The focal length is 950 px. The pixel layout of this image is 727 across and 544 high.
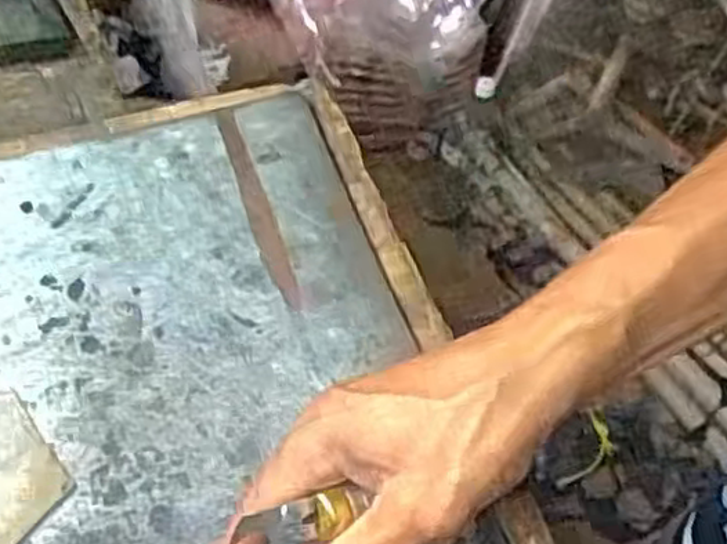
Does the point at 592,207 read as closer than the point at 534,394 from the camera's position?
No

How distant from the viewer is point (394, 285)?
475 millimetres

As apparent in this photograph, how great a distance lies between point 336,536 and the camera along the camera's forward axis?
1.117 ft

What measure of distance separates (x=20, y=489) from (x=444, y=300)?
1402 millimetres

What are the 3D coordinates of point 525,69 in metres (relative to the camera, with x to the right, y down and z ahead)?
(0.303, -0.378, 1.823)

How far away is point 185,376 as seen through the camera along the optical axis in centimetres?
43.2

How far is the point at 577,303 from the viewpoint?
334 mm

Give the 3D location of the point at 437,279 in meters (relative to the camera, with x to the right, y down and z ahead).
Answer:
(0.137, 0.015, 1.772)

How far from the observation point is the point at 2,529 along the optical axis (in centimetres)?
37.6

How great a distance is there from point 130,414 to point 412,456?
0.16 metres

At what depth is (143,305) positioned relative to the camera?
0.45m

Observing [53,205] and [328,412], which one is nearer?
[328,412]

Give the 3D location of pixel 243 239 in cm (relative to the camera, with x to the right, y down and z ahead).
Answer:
(-6.1, -1.6, 48.2)

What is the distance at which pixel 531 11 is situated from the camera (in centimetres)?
180.4

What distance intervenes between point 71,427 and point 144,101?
2.318 ft

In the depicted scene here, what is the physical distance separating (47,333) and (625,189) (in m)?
1.47

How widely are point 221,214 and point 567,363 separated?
0.23 metres

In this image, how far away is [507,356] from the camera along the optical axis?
1.078ft

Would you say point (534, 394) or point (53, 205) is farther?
point (53, 205)

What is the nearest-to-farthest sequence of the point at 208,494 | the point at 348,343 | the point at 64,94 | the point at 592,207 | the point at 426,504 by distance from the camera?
the point at 426,504, the point at 208,494, the point at 348,343, the point at 64,94, the point at 592,207

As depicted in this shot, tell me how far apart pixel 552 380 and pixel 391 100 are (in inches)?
59.42

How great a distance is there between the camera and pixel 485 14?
70.74 inches

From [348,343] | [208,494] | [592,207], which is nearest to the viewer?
[208,494]
